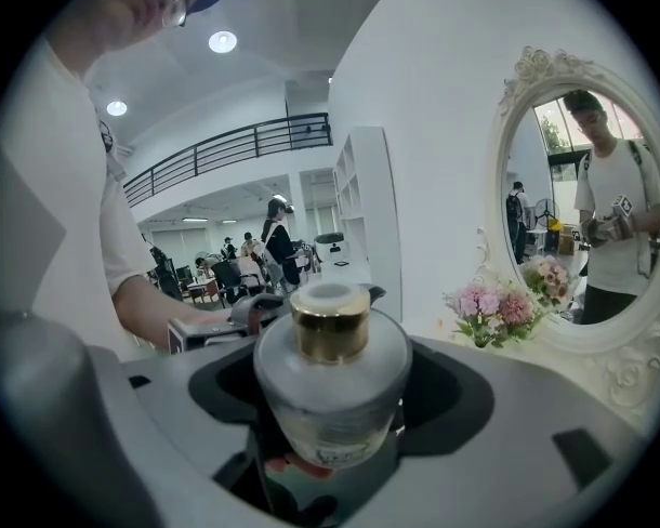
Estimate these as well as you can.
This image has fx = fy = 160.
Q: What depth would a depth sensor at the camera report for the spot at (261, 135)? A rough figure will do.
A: Maybe 2716 millimetres.
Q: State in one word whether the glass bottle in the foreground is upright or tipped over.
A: Upright
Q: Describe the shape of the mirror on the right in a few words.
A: Oval
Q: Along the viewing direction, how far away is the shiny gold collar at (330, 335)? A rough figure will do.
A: I'd say 68 millimetres.
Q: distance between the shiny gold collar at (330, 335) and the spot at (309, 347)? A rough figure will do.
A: Close to 13 millimetres.
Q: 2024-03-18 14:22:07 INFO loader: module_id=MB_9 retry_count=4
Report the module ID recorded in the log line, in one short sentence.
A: The module ID is MB_9.
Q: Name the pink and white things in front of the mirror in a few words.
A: A bunch of flowers
